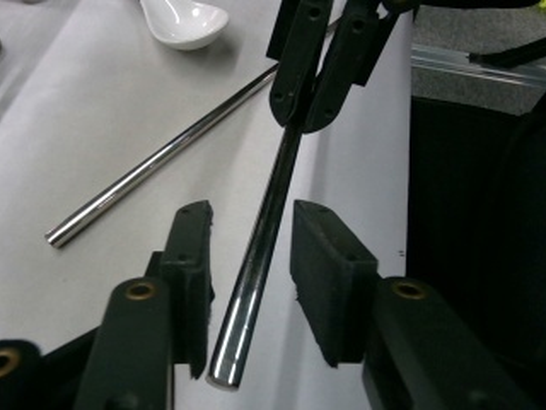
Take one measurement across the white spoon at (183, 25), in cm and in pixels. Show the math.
True size ≈ 4.7 cm
Endpoints: (147, 25), (226, 25)
Size in the image = 226 − 147 = 79 px
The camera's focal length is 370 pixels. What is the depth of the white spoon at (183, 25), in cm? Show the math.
Distance from the camera = focal length × true size ÷ size in the image = 370 × 4.7 ÷ 79 = 22.0 cm
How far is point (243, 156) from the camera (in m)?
0.190
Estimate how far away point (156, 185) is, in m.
0.182
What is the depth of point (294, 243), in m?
0.106
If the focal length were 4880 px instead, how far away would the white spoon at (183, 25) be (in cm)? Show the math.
Distance from the camera = focal length × true size ÷ size in the image = 4880 × 4.7 ÷ 79 = 290.3 cm
